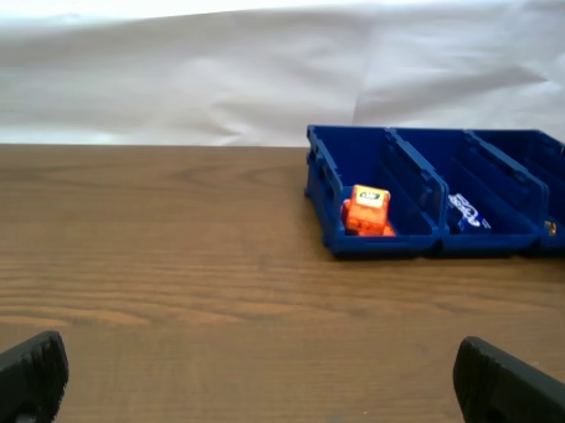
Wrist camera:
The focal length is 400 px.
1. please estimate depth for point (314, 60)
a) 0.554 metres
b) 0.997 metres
a)
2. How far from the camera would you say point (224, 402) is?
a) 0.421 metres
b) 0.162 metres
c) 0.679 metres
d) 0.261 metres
d)
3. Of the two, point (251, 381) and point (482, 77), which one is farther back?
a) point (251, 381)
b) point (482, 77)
b)
